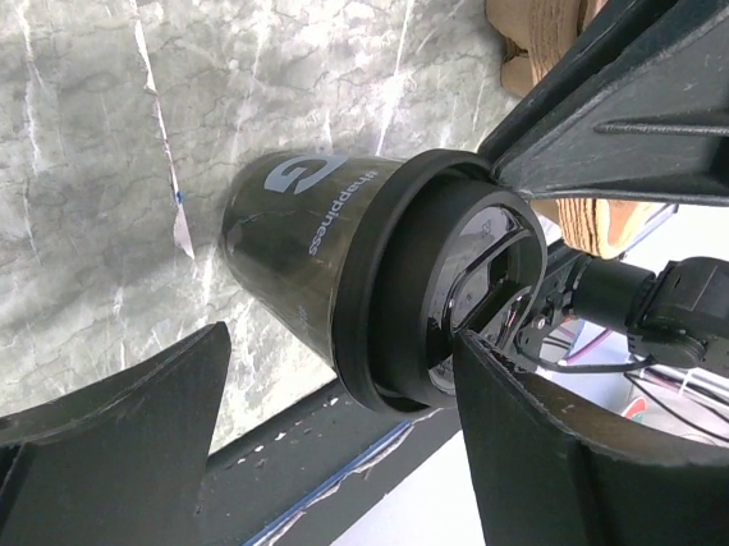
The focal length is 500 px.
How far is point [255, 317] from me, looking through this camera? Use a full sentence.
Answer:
The camera is separated from point [255, 317] by 239 mm.
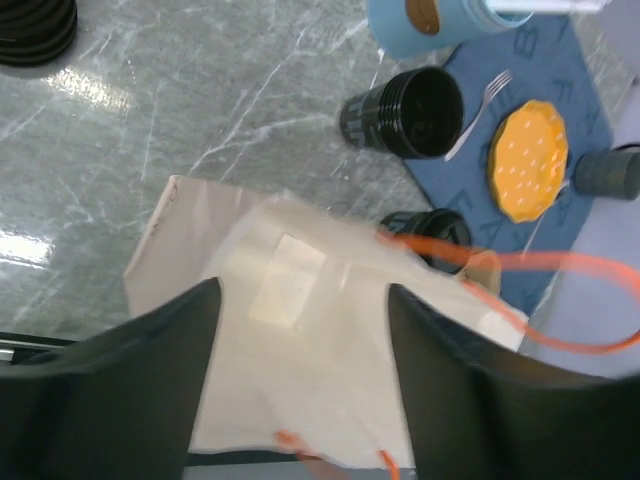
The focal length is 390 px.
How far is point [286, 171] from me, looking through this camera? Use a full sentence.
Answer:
The camera is separated from point [286, 171] by 453 mm.
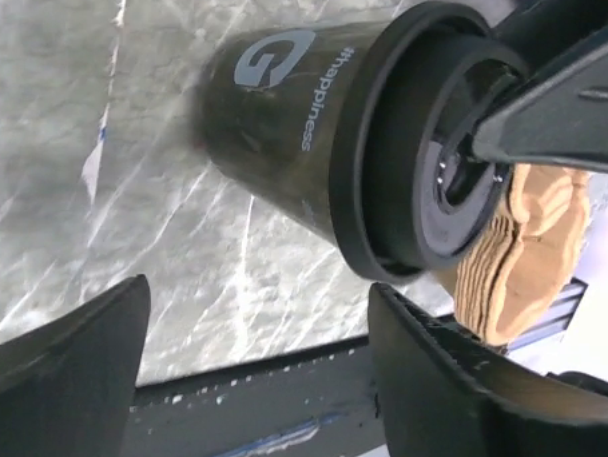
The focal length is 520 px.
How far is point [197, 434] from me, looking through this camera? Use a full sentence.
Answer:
The camera is separated from point [197, 434] by 309 mm.
